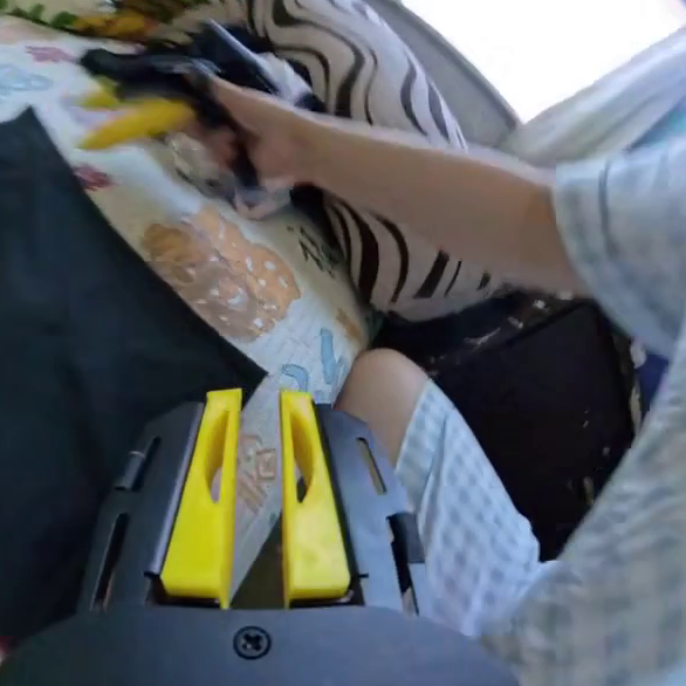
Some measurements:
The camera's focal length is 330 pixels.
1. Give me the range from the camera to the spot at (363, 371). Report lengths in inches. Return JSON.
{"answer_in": 15.8}
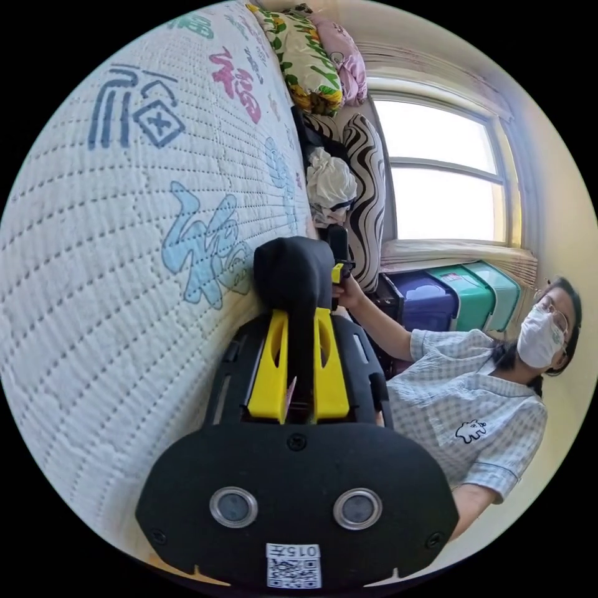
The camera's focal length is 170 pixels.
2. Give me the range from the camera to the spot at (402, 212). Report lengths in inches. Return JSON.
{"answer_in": 46.9}
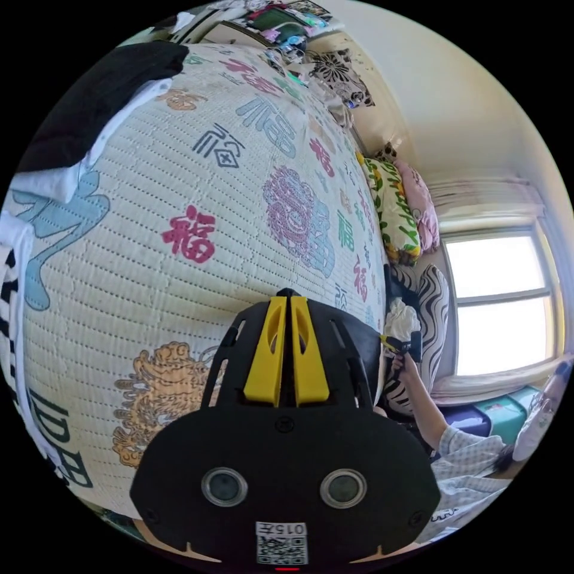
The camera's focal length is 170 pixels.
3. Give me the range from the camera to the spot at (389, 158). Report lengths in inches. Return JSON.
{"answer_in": 45.8}
